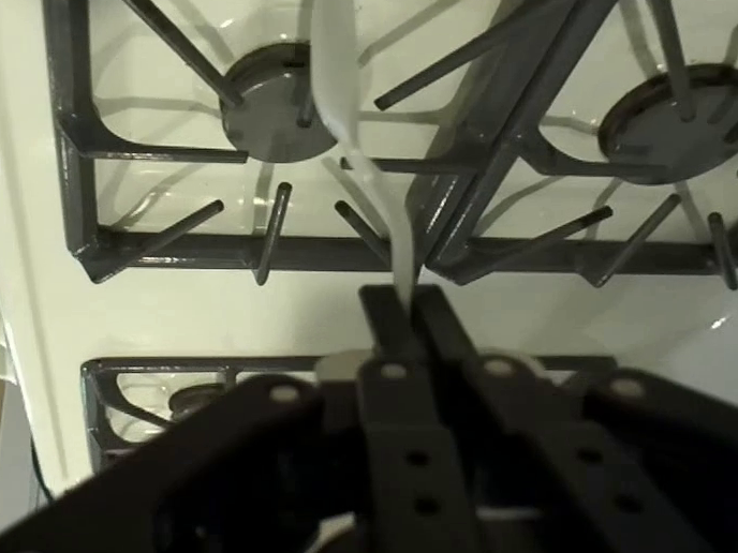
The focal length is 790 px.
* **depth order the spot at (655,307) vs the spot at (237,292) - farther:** The spot at (655,307).
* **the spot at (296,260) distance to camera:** 50.2 cm.
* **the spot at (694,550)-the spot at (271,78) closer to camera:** The spot at (694,550).
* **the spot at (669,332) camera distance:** 68.2 cm.
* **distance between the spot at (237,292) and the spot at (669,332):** 36.3 cm.
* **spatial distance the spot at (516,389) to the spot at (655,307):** 54.7 cm.
